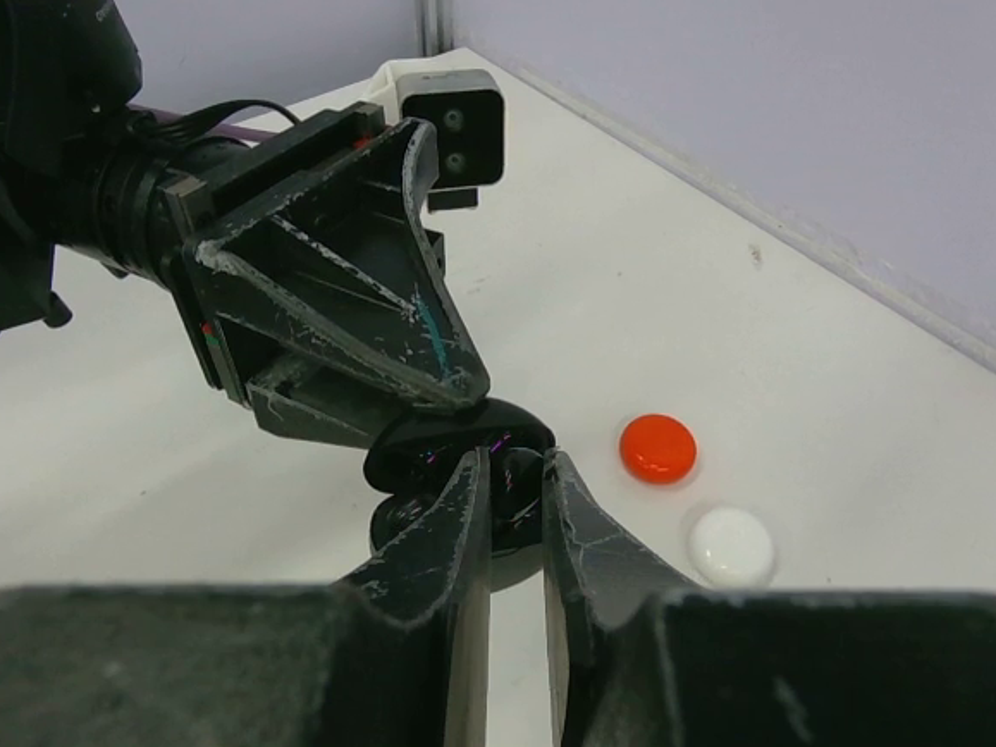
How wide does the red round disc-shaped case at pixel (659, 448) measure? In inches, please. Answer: 1.9 inches
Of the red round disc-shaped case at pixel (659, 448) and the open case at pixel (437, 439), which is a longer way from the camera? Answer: the red round disc-shaped case
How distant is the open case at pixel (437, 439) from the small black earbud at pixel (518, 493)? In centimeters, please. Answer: 2.4 centimeters
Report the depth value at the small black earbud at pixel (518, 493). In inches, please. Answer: 6.4 inches
